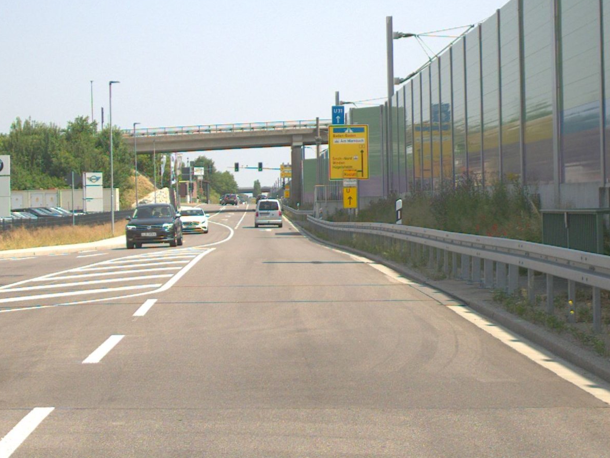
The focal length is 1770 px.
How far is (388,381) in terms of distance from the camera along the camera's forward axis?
13503 millimetres

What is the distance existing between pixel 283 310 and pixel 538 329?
453 centimetres

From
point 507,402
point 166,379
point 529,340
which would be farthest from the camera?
point 529,340

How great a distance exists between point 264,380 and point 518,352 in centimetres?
333

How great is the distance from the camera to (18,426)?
1081 centimetres

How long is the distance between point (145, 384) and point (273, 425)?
2.47 metres

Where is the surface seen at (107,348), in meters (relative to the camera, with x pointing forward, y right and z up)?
(16.46, -1.84, -1.10)

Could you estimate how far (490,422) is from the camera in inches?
437

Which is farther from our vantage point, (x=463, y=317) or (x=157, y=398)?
(x=463, y=317)

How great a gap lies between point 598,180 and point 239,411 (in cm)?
2422

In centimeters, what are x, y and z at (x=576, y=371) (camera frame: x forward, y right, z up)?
(1443, 220, -115)

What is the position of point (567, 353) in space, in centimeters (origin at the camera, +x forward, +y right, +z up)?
(1586, 235, -110)

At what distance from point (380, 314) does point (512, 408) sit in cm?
923

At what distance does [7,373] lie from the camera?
559 inches

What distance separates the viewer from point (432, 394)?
12.5 metres

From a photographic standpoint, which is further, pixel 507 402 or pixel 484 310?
pixel 484 310

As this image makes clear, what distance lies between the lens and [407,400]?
1226cm

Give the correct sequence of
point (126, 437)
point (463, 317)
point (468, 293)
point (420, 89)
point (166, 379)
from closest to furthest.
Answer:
point (126, 437) → point (166, 379) → point (463, 317) → point (468, 293) → point (420, 89)

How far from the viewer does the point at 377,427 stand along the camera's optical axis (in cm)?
1075

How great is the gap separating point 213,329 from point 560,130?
72.0ft

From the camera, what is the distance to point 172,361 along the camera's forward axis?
1527 centimetres

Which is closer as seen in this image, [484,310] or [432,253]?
[484,310]

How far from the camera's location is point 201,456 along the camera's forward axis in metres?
9.69
